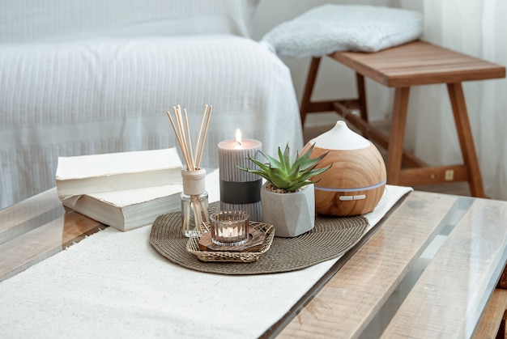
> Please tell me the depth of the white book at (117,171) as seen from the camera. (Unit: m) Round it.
Somewhere near 1.86 m.
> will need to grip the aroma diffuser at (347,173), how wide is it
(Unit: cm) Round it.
15 cm
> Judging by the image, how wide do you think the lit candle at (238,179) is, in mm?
I'd estimate 61 mm.
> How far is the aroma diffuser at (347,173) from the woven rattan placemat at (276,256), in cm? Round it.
The distance is about 21 cm.
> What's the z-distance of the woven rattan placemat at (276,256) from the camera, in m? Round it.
Its depth is about 1.65 m.
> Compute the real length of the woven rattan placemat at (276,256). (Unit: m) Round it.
Approximately 0.32 m.
